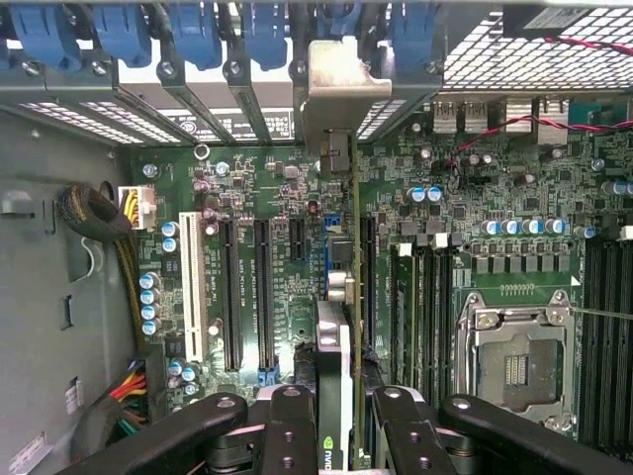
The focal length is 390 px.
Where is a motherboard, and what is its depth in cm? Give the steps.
Pixel: (476, 235)
Edge pixels: (140, 251), (585, 279)
Span in pixels = √((585 − 140)² + (279 − 251)²) = 446 px
True span ≈ 27.5 cm
Distance = focal length × true span ÷ span in pixels = 390 × 27.5 ÷ 446 = 24.0 cm
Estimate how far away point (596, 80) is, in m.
0.185
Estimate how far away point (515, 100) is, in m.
0.204
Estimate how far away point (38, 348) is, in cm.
15.3
